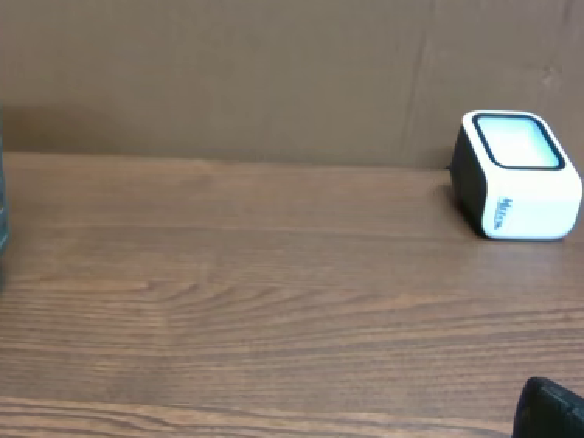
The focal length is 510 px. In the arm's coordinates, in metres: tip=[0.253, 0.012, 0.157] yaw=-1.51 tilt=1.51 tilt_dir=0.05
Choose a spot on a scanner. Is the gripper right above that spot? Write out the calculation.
Scanner: at (514, 176)
Going straight down, the gripper lands: below the image
Error right in the image ≈ 0.254 m
Error up in the image ≈ 0.352 m
Image right, in the arm's axes = (cos(yaw), sin(yaw)) = (cos(-1.51), sin(-1.51)) = (0.061, -0.998)
Image up, in the arm's axes = (-sin(yaw), cos(yaw)) = (0.998, 0.061)
Move = error right × image right + error up × image up = 0.254 × (0.061, -0.998) + 0.352 × (0.998, 0.061) = (0.367, -0.232) m
Target = tip + move = (0.253, 0.012) + (0.367, -0.232) = (0.620, -0.220) m
Length of the move = √(0.367² + (-0.232)²) = 0.434 m
Lined up (within 0.02 m)? 0.434 ≥ 0.02, so no
